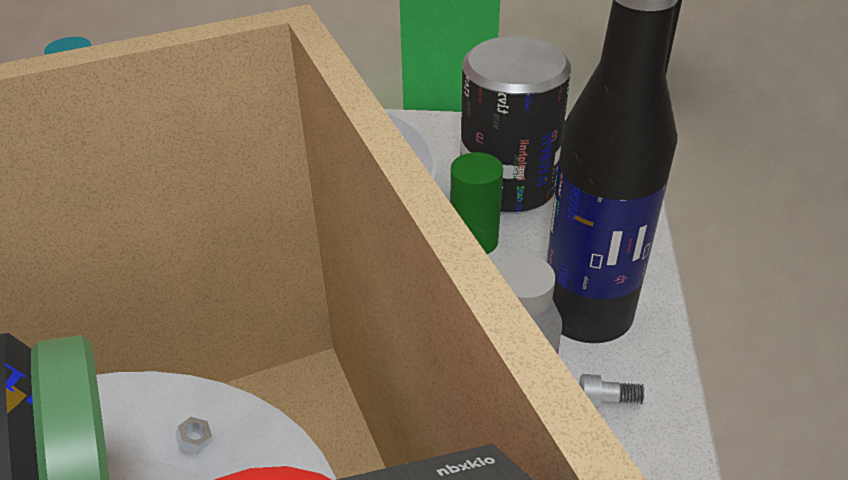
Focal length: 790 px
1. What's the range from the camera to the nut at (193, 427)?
Roughly 33.9 cm
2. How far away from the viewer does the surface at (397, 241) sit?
Roughly 27.0 cm
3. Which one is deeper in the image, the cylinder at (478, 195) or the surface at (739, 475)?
The surface at (739, 475)
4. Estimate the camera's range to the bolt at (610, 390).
Roughly 44.8 cm
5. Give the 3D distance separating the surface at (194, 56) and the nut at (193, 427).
Roughly 15.9 cm
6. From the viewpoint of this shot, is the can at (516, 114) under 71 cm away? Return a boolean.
True
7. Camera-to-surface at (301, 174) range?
Roughly 39.7 cm
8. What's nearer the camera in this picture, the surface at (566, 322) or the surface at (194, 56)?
The surface at (194, 56)
